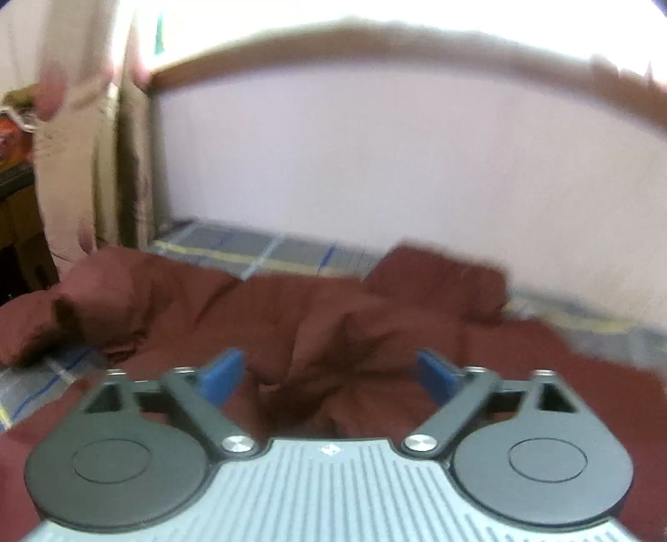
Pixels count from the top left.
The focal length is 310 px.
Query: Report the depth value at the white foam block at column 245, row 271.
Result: I can't see the white foam block here.
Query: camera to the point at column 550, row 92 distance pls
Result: The point at column 550, row 92 sits about 30.2 centimeters away.
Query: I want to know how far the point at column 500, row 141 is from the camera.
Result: I'd estimate 37.4 centimeters.
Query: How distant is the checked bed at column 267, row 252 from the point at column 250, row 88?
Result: I get 31.9 centimeters.
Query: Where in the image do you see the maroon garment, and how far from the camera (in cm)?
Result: column 259, row 317, 33.1 centimeters
